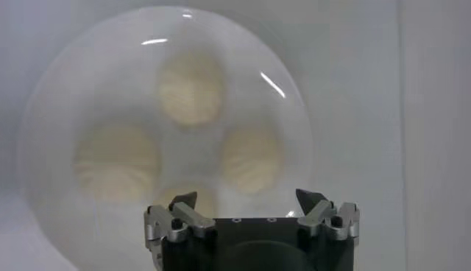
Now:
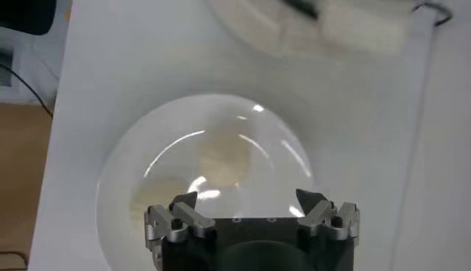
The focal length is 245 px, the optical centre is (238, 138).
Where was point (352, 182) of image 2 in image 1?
[343, 109]
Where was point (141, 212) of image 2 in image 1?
[94, 166]
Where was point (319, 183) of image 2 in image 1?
[309, 113]
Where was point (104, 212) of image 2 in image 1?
[39, 169]
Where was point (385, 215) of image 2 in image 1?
[384, 143]
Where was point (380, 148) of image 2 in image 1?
[365, 70]
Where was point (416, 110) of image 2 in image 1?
[394, 28]
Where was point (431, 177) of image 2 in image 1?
[422, 94]
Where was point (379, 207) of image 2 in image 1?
[376, 135]
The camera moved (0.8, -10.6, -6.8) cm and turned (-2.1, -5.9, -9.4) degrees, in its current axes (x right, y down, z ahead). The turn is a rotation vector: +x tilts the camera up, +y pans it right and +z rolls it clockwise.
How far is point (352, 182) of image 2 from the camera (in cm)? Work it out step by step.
Match in image 1: (343, 109)
Lens distortion: small
With the camera's turn undone = (343, 109) rotated by (2.1, 5.9, 9.4) degrees = (379, 119)
Shift in y = 119 - 182 = -63 px
Pixels from centre = 119 - 138 = -19 px
Depth = (focal length × move down - pixels from centre × move ahead) / shift = (245 × (-10.6) - (-19) × (-6.8)) / (-63) = (-2597 - 129.2) / (-63) = -2726.2 / (-63) = 43.3 cm
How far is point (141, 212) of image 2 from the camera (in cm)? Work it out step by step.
Match in image 1: (94, 166)
Lens distortion: small
With the camera's turn undone = (94, 166) rotated by (2.1, 5.9, 9.4) degrees = (125, 135)
Shift in y = 135 - 212 = -77 px
Pixels from centre = 135 - 138 = -3 px
Depth = (focal length × move down - pixels from centre × move ahead) / shift = (245 × (-10.6) - (-3) × (-6.8)) / (-77) = (-2597 - 20.4) / (-77) = -2617.4 / (-77) = 34.0 cm
